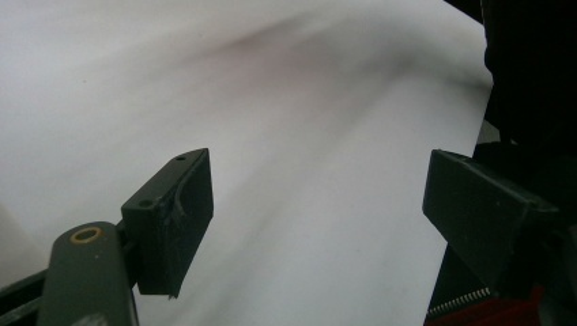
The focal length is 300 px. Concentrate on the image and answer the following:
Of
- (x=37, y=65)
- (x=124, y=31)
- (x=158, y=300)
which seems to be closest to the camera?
(x=158, y=300)

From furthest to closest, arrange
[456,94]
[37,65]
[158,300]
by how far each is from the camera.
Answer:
[456,94] → [37,65] → [158,300]

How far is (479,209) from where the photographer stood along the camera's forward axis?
0.253ft

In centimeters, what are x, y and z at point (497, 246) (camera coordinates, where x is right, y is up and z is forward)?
(5.1, -2.0, 7.1)

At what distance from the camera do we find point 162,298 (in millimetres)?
137

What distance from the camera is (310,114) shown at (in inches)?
9.24

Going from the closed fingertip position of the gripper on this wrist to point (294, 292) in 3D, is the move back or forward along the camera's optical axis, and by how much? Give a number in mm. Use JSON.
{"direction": "forward", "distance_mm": 46}

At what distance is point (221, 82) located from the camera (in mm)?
225

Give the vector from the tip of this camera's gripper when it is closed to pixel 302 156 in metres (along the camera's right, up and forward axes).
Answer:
(0.000, 0.006, 0.098)

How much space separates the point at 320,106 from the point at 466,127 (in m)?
0.16

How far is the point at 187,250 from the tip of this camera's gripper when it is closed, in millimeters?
54

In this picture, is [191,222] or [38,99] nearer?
[191,222]

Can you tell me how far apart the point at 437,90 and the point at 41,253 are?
344mm

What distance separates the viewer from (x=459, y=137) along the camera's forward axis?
0.28 m

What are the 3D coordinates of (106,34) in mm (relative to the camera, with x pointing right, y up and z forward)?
(-134, 95, 216)

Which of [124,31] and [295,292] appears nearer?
[295,292]

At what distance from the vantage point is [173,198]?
0.07 m

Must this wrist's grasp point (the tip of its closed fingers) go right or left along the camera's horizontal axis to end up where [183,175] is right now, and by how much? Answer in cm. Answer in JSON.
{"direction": "left", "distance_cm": 3.8}

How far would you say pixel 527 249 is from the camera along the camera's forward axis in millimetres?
67

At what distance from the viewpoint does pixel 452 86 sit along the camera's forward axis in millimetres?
324

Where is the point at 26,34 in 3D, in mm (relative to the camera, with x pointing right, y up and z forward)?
(-173, 85, 194)

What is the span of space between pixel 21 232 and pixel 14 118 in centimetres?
7.0

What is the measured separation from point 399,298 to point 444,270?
4.6cm

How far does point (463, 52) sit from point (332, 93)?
0.24m

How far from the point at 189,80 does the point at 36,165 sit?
0.349 feet

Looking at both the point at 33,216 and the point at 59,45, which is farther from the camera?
the point at 59,45

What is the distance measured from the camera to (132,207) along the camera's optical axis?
65 millimetres
